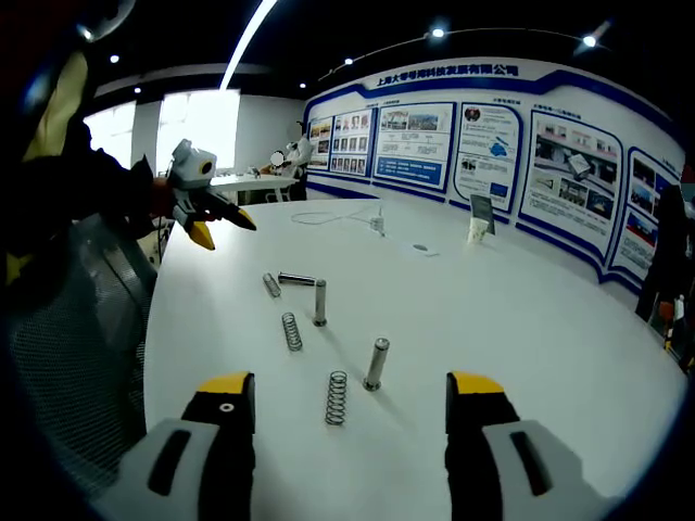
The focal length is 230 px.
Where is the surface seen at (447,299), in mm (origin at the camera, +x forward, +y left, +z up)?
(360, -163, -52)

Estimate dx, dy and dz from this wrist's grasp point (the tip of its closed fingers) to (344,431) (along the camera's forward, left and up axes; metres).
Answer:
(0.025, 0.009, -0.070)

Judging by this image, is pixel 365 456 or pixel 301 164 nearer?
pixel 365 456

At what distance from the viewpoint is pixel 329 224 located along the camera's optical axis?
69.7 cm

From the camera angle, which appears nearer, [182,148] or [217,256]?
[182,148]

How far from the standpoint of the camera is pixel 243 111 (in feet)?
10.880

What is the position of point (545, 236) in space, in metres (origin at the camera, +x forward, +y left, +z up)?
(1.433, -1.676, 0.278)

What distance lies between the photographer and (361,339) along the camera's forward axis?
25.8 centimetres

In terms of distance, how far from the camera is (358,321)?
0.940ft

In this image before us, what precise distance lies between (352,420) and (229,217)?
1.154ft

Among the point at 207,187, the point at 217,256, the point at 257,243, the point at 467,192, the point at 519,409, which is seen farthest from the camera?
the point at 467,192

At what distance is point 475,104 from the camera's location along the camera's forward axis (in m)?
1.581

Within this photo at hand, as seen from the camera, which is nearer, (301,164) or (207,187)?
(207,187)

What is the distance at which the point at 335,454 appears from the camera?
0.130 metres

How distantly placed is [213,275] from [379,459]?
0.367 metres

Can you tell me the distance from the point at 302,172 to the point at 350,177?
1023mm

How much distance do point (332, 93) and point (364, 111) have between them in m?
1.078

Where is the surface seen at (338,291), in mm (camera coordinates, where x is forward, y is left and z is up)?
(351, 20, -36)

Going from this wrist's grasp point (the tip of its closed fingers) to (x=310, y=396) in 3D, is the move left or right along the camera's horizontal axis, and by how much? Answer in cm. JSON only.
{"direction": "left", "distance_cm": 4.1}

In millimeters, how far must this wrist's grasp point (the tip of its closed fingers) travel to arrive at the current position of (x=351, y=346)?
122

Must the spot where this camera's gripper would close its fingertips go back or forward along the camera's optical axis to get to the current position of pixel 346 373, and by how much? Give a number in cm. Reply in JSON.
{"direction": "forward", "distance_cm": 8.3}

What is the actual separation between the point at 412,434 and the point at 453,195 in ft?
7.856

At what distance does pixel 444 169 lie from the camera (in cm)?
211.2

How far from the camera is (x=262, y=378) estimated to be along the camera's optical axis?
188mm

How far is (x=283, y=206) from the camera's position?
0.896 m

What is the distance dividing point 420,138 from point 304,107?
328.9 centimetres

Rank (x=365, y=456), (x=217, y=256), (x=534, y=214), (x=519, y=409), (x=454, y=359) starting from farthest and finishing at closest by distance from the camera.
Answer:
(x=534, y=214), (x=217, y=256), (x=454, y=359), (x=519, y=409), (x=365, y=456)
